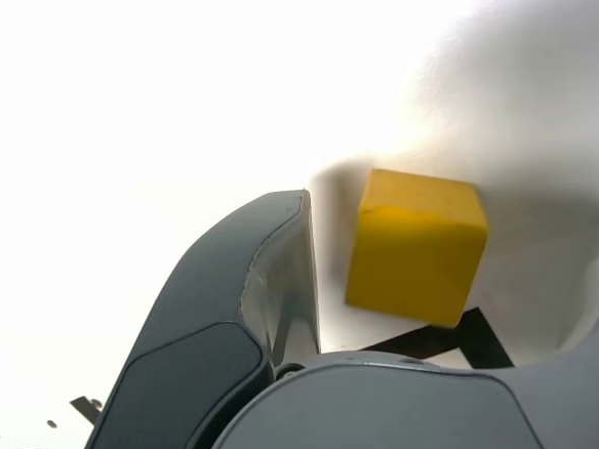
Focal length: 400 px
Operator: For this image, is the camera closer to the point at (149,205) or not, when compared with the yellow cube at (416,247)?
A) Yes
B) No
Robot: B) No
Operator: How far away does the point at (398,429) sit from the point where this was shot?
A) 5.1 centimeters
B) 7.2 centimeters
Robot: A) 5.1 centimeters
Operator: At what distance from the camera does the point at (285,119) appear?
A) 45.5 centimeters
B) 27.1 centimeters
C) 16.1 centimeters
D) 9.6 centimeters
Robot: C) 16.1 centimeters
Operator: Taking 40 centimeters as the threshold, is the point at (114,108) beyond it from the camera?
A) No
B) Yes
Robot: A) No
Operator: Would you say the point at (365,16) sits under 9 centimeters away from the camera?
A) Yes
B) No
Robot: B) No
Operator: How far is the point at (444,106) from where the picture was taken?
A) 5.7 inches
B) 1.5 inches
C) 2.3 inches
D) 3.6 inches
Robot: A) 5.7 inches
